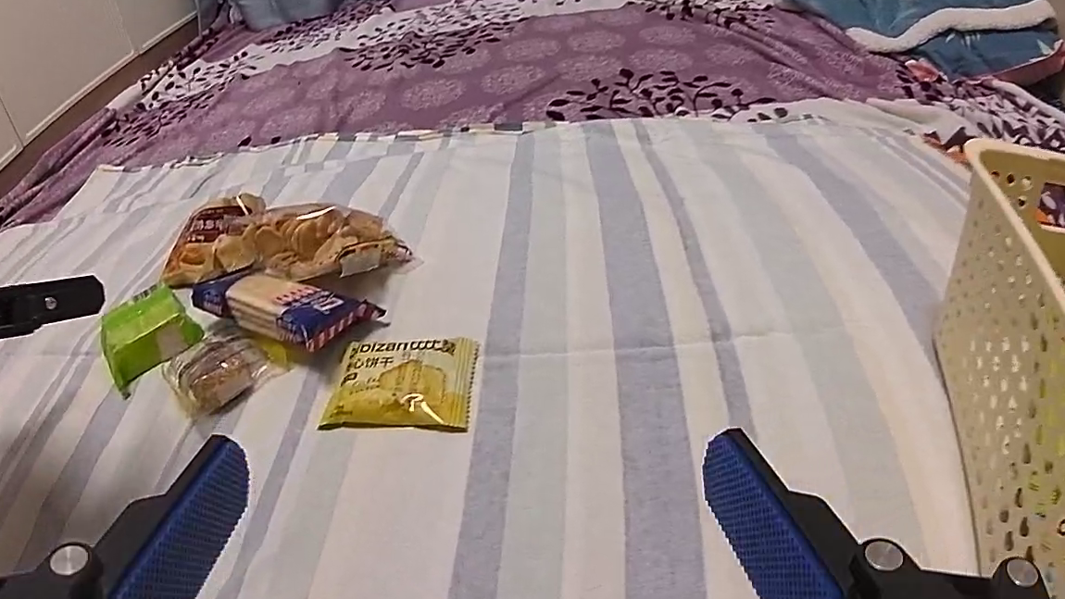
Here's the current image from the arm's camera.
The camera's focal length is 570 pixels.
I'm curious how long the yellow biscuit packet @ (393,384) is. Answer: 6.5cm
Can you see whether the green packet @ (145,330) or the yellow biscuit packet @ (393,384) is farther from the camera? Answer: The green packet
